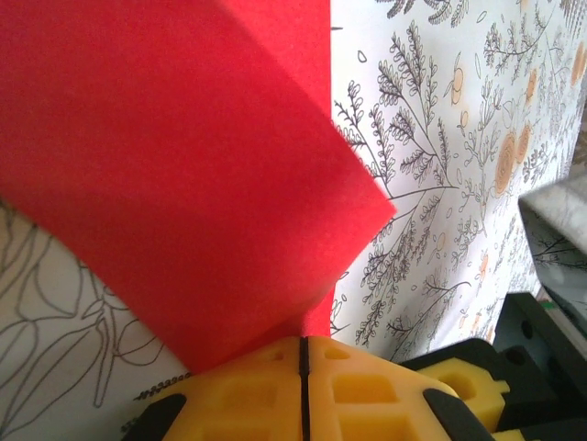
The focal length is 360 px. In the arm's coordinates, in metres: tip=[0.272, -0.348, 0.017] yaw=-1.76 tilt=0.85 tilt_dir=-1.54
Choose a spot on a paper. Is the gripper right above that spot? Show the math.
Paper: at (183, 184)
Going straight down, the gripper lands at: (292, 346)
Offset right in the image ~ -0.030 m
Offset up in the image ~ 0.049 m
Image right, in the arm's axes = (cos(yaw), sin(yaw)) = (cos(-1.76), sin(-1.76)) = (-0.188, -0.982)
Image up, in the arm's axes = (-sin(yaw), cos(yaw)) = (0.982, -0.188)
Move = offset right * image right + offset up * image up = -0.030 * (-0.188, -0.982) + 0.049 * (0.982, -0.188) = (0.054, 0.020) m
New position = tip + move = (0.272, -0.348) + (0.054, 0.020) = (0.326, -0.328) m
Length of the move = sqrt(0.054**2 + 0.020**2) = 0.058 m
Lined up (within 0.02 m)? 0.058 >= 0.02, so no
